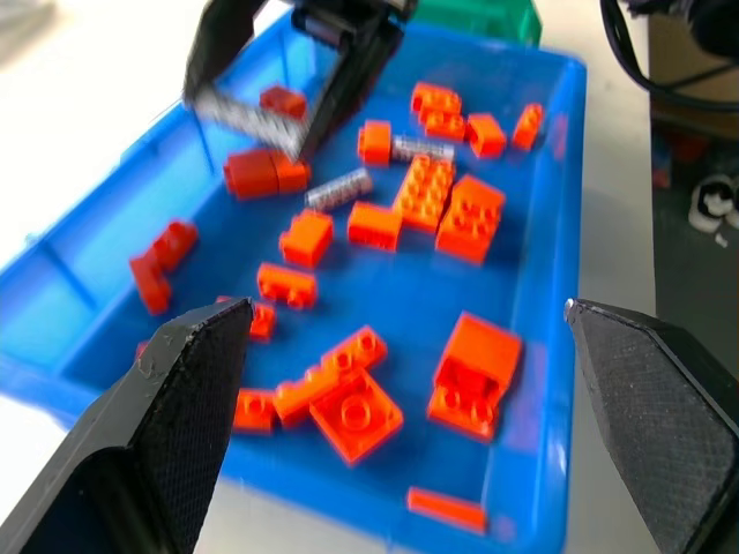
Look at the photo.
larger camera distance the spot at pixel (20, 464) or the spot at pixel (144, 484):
The spot at pixel (20, 464).
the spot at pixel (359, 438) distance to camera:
0.190 meters.
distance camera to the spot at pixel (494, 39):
0.341 meters.
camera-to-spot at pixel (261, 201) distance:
0.289 meters.
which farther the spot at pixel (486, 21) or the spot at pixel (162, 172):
The spot at pixel (486, 21).
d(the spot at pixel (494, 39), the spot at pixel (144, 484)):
0.373 meters.
